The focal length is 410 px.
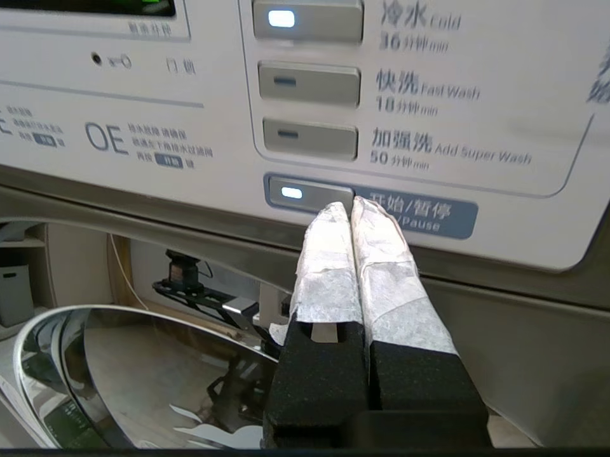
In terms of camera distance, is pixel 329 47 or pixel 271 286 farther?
pixel 271 286

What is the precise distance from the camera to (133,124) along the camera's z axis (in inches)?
5.62

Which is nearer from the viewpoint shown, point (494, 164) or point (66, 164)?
point (494, 164)

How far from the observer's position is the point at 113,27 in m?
0.12

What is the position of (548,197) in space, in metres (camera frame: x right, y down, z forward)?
(0.069, -0.009, 0.114)

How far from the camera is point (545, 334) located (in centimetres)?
13.4

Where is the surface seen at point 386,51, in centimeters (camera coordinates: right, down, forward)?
(2.1, -4.6, 10.6)

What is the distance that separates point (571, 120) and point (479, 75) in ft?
0.09

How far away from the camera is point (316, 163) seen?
131mm

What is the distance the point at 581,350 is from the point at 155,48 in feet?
0.55

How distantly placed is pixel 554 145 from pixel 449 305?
0.198 feet

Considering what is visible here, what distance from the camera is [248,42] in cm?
11.5

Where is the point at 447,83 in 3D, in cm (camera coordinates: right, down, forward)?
(3.7, -3.8, 10.6)

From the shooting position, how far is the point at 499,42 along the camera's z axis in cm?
9.8

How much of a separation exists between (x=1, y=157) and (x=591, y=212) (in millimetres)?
223

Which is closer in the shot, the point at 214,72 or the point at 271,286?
the point at 214,72

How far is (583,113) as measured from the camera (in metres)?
0.10

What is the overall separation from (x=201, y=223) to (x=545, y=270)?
4.77 inches

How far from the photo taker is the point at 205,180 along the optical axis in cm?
14.8

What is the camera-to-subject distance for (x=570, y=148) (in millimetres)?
106

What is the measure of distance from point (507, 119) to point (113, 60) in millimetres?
120
